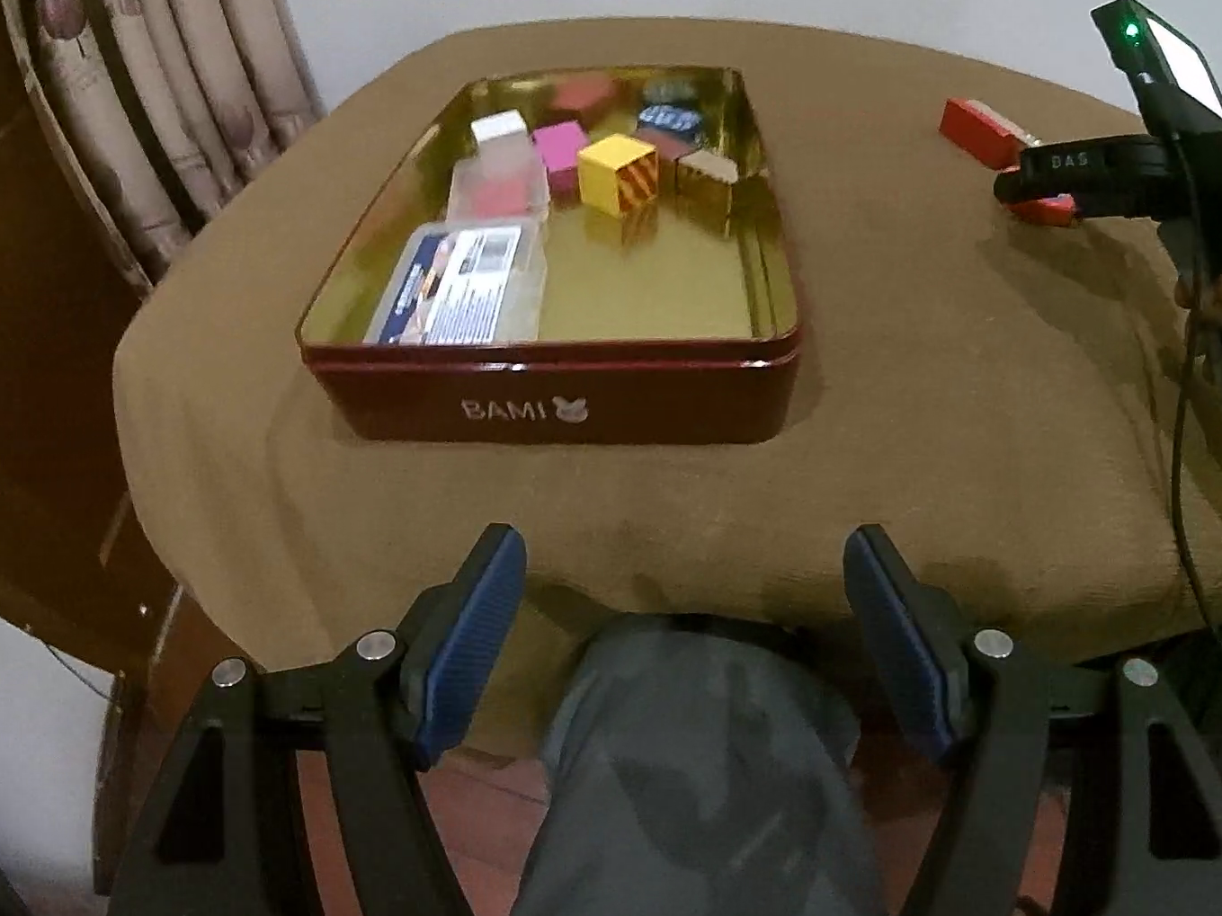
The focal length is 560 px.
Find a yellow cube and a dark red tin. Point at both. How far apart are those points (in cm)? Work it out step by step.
Yellow cube: at (618, 174), depth ≈ 25.5 cm
Dark red tin: at (553, 391), depth ≈ 16.5 cm
Gap in the image plane ≈ 10.4 cm
Depth gap = 25.5 - 16.5 = 9.0 cm
Total distance = sqrt(gap in the image plane^2 + depth gap^2) = sqrt(10.4^2 + 9.0^2) = 13.8 cm
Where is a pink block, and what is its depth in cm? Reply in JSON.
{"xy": [557, 155], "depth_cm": 28.2}
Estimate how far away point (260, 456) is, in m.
0.195
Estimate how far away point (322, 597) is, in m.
0.164
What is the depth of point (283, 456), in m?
0.195
